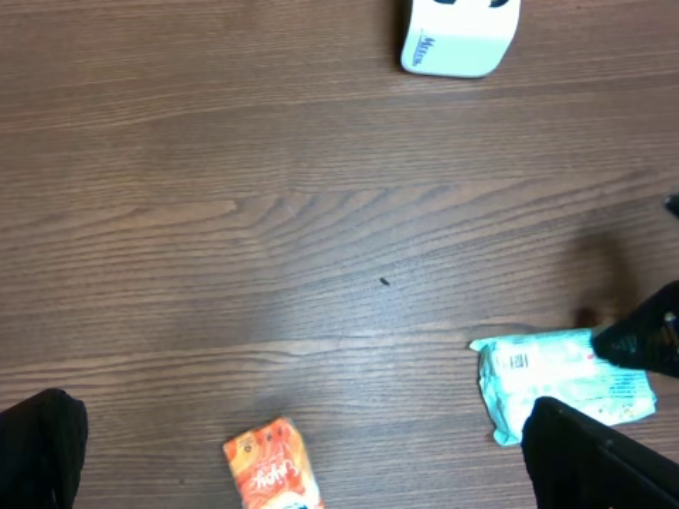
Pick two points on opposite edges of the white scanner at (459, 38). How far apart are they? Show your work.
Physical size ≈ 8.8 cm
Edge pixels: (406, 38), (512, 38)
Size in pixels = 512 - 406 = 106 px
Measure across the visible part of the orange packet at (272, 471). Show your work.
Physical size ≈ 5.2 cm
Edge pixels: (237, 484), (308, 460)
Size in pixels = √((308 - 237)² + (484 - 460)²) = 75 px
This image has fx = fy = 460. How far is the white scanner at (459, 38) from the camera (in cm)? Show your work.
Depth = focal length · physical size / size in pixels = 460 · 8.8 / 106 = 38.2 cm
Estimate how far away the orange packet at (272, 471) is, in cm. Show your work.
Depth = focal length · physical size / size in pixels = 460 · 5.2 / 75 = 31.9 cm
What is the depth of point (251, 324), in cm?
37.1
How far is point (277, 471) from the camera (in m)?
0.32
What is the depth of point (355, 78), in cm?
42.9
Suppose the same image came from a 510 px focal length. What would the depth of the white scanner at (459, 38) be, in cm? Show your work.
Depth = focal length · physical size / size in pixels = 510 · 8.8 / 106 = 42.3 cm
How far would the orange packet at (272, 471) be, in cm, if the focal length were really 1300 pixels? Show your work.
Depth = focal length · physical size / size in pixels = 1300 · 5.2 / 75 = 90.1 cm
